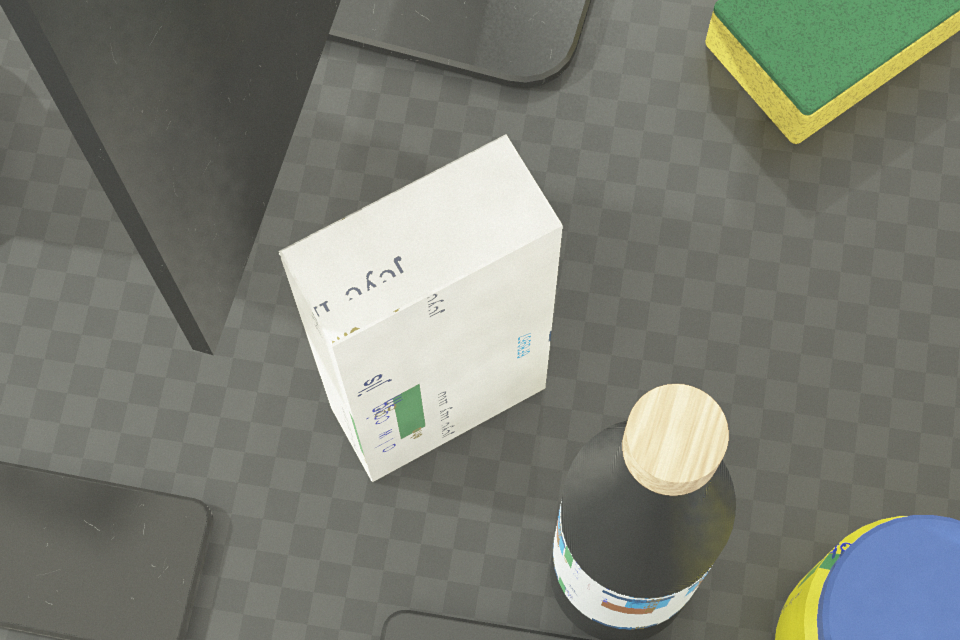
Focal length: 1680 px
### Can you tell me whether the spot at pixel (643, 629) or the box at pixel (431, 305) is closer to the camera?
box at pixel (431, 305)

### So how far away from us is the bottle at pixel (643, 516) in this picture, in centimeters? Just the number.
54

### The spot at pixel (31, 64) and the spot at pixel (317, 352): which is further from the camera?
spot at pixel (31, 64)

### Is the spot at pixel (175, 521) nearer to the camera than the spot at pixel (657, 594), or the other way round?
spot at pixel (657, 594)

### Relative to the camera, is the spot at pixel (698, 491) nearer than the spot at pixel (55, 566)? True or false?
true

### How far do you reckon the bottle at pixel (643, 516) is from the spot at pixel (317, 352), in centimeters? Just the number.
16

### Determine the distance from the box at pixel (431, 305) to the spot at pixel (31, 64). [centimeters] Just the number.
33

